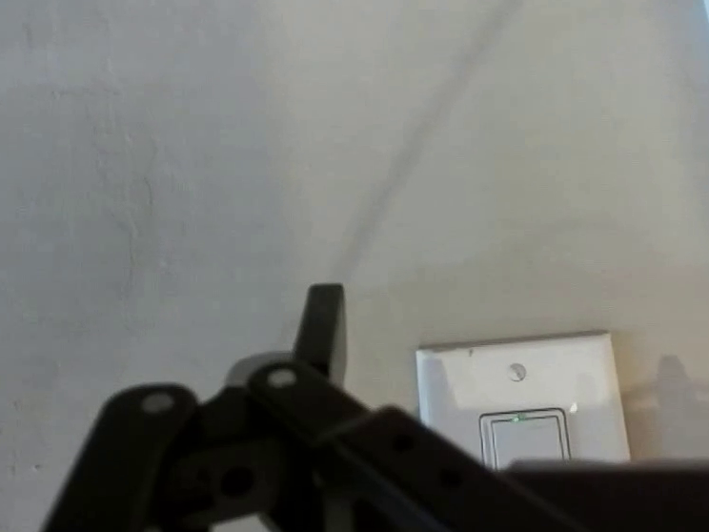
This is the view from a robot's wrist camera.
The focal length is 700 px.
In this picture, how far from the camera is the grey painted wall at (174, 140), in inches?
13.2in.

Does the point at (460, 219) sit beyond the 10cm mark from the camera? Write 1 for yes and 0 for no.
1

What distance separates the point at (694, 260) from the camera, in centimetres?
28.6cm.

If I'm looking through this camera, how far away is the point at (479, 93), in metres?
0.318m.

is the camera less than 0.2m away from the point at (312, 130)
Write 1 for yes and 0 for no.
0

